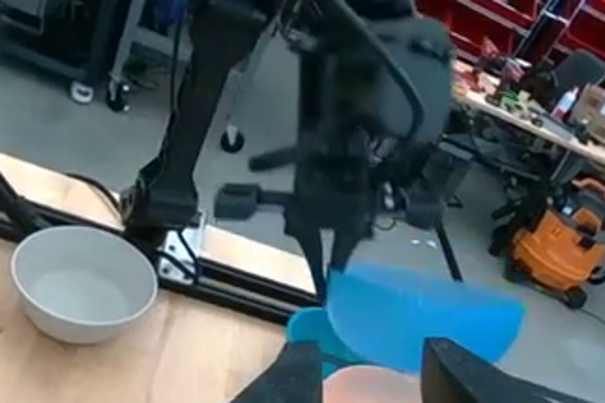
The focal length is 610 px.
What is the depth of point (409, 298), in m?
0.47
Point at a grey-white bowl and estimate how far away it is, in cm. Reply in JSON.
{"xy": [85, 276], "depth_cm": 80.0}
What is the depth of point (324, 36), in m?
0.43
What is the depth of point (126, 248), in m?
0.80
